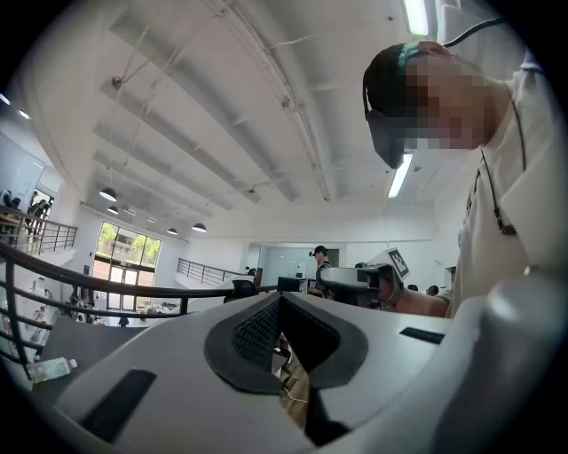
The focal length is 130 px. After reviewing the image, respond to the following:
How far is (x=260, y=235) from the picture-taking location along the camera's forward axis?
487.8 cm

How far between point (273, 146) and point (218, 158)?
1574mm

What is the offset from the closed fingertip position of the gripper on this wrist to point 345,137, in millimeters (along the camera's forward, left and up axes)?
(1971, -1177, 1720)

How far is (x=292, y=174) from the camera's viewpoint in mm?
3343

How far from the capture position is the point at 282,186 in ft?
12.61

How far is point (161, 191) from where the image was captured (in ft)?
13.66

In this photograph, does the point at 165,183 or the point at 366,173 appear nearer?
the point at 366,173

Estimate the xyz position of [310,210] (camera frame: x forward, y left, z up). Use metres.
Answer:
(4.297, -0.922, 0.543)

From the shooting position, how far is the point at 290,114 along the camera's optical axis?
65.42 inches

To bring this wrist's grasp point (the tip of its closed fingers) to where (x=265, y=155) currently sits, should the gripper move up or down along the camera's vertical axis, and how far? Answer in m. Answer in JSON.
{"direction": "up", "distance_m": 1.729}

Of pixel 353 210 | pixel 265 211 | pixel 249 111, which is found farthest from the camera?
pixel 265 211

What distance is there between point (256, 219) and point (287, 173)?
7.892 feet

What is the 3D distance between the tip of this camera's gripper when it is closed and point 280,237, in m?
4.41

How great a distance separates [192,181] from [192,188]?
0.25m

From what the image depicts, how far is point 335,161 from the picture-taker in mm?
2710

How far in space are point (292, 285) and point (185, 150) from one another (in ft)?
12.43

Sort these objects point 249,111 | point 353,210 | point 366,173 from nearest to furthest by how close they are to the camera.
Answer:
1. point 249,111
2. point 366,173
3. point 353,210

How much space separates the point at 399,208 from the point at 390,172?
1336 millimetres

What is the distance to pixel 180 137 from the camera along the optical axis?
237.6 centimetres

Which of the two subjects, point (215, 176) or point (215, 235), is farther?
point (215, 235)

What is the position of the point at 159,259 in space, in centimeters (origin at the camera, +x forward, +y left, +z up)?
(584.0, 687.3, -181.4)

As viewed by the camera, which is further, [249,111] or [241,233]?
[241,233]

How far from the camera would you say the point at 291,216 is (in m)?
4.53

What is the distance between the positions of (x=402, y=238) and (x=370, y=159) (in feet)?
7.72

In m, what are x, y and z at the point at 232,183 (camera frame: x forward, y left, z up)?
(3.979, 1.546, 1.367)

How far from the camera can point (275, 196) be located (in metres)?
4.60

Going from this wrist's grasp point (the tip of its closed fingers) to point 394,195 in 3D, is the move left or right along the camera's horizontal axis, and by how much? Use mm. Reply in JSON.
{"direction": "right", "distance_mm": 2450}
